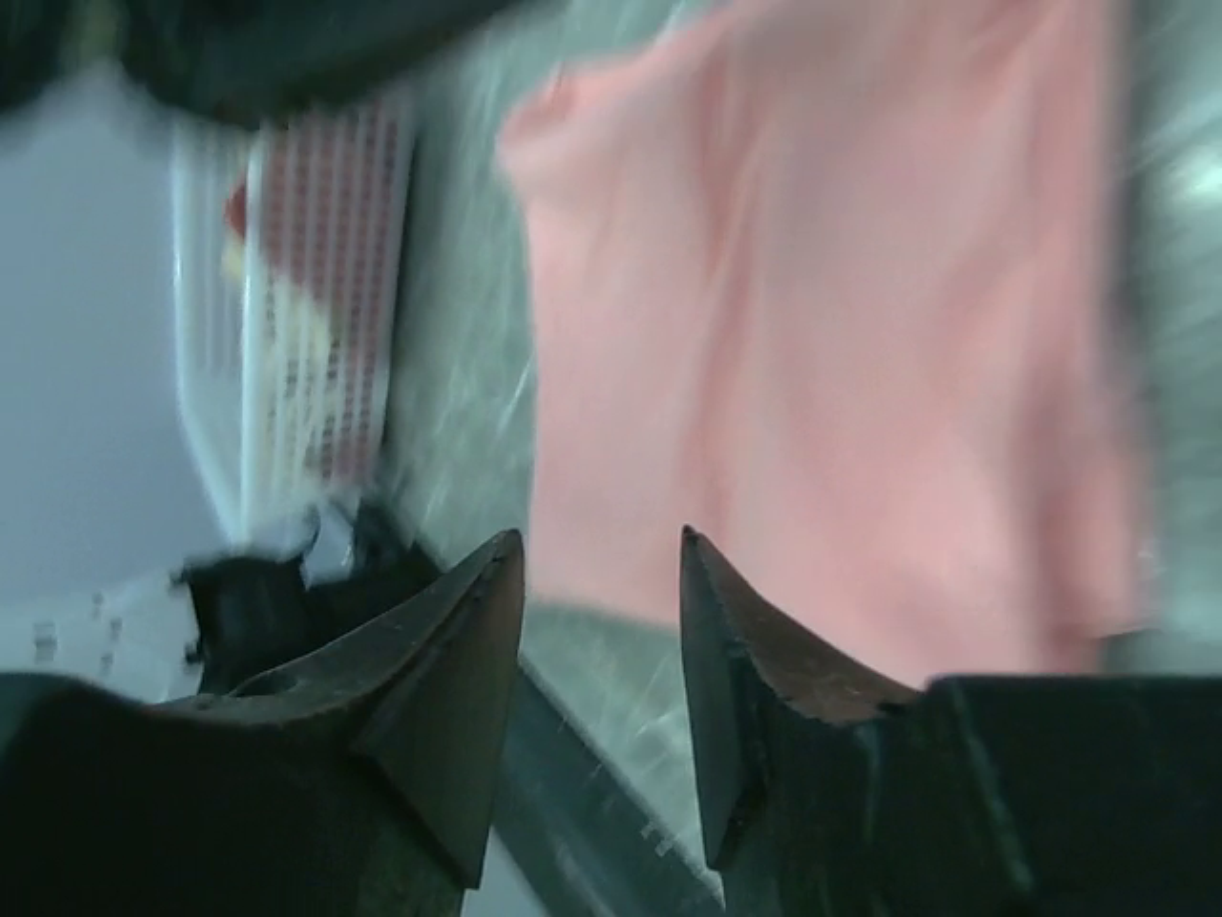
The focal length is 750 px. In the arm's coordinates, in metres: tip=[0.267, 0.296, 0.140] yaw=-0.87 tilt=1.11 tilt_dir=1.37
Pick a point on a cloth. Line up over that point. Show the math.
Cloth: at (821, 220)
Going straight down, the gripper lands at: (903, 496)
Offset right in the image ≈ -0.032 m
Offset up in the image ≈ 0.083 m
Image right, in the arm's axes = (cos(yaw), sin(yaw)) = (cos(-0.87), sin(-0.87)) = (0.645, -0.764)
Image up, in the arm's axes = (-sin(yaw), cos(yaw)) = (0.764, 0.645)
Move = offset right × image right + offset up × image up = -0.032 × (0.645, -0.764) + 0.083 × (0.764, 0.645) = (0.043, 0.078) m
New position = tip + move = (0.267, 0.296) + (0.043, 0.078) = (0.310, 0.374) m
Length of the move = √(0.043² + 0.078²) = 0.089 m
Lined up before the move (within 0.02 m)? 0.089 ≥ 0.02, so no
